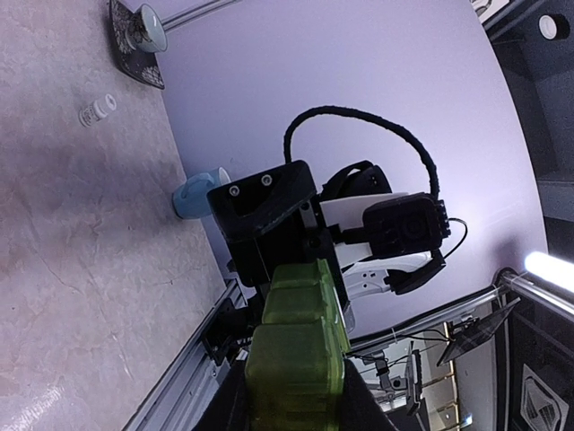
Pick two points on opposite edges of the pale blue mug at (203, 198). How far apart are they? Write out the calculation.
True size ≈ 7.9 cm
Edges: (196, 175), (209, 215)
Size in pixels = sqrt((209 - 196)^2 + (215 - 175)^2) = 42 px
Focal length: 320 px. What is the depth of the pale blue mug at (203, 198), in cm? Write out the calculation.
Depth = focal length * true size / size in pixels = 320 * 7.9 / 42 = 60.2 cm
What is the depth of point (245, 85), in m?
0.77
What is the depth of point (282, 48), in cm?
74.9
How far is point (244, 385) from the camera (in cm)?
7.8
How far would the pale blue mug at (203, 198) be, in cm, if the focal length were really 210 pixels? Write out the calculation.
Depth = focal length * true size / size in pixels = 210 * 7.9 / 42 = 39.5 cm
